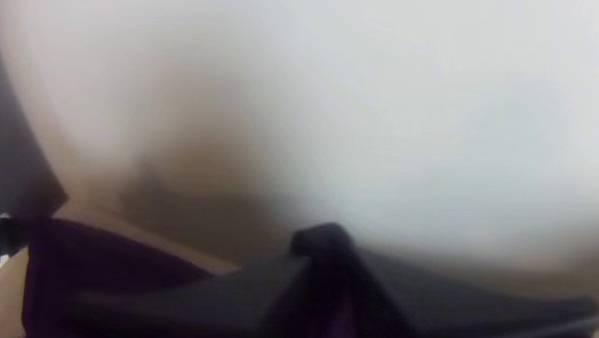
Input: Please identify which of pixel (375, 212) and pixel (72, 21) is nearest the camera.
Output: pixel (375, 212)
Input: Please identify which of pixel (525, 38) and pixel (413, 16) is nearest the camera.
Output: pixel (525, 38)
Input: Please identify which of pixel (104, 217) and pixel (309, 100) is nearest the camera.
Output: pixel (309, 100)
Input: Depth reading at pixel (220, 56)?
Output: 359 mm
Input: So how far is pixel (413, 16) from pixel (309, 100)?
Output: 136 mm
